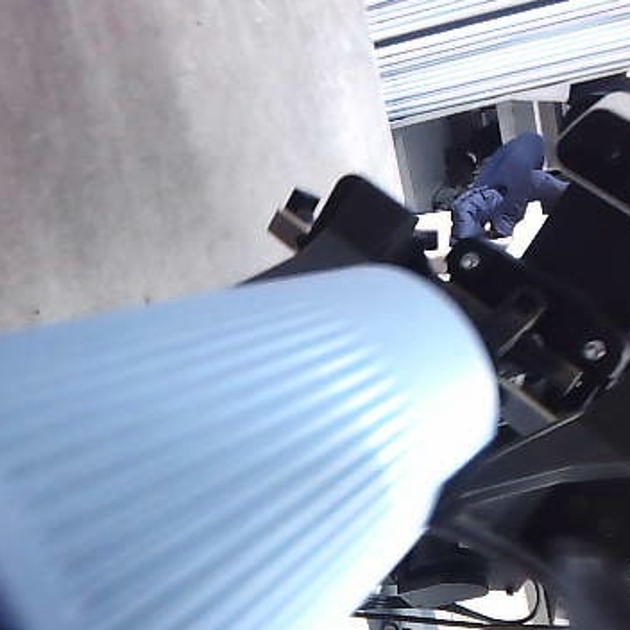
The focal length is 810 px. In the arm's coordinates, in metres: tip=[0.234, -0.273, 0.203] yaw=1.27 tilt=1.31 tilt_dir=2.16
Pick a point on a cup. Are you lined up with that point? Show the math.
Cup: at (179, 512)
Spot straight below the gripper: (349, 568)
Gap right in the image ≈ -0.034 m
Gap up in the image ≈ 0.000 m
Image right, in the arm's axes = (cos(yaw), sin(yaw)) = (cos(1.27), sin(1.27)) = (0.296, 0.955)
Image up, in the arm's axes = (-sin(yaw), cos(yaw)) = (-0.955, 0.296)
Move = gap right × image right + gap up × image up = -0.034 × (0.296, 0.955) + 0.000 × (-0.955, 0.296) = (-0.010, -0.032) m
Goal = tip + move = (0.234, -0.273) + (-0.010, -0.032) = (0.224, -0.305) m
Length of the move = √((-0.010)² + (-0.032)²) = 0.034 m
Lined up (within 0.02 m)? 0.034 ≥ 0.02, so no
